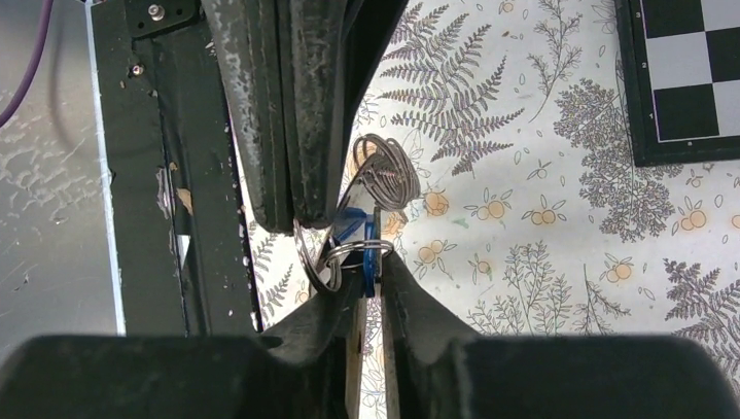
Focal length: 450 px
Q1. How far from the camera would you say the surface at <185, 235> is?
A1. 377 mm.

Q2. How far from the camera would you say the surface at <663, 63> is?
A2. 290 mm.

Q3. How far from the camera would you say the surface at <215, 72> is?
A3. 388 mm.

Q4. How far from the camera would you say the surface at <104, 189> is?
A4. 399 mm.

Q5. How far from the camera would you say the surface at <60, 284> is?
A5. 400 mm.

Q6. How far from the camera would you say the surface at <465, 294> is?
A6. 324 mm.

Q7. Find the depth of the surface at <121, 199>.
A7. 393 mm.

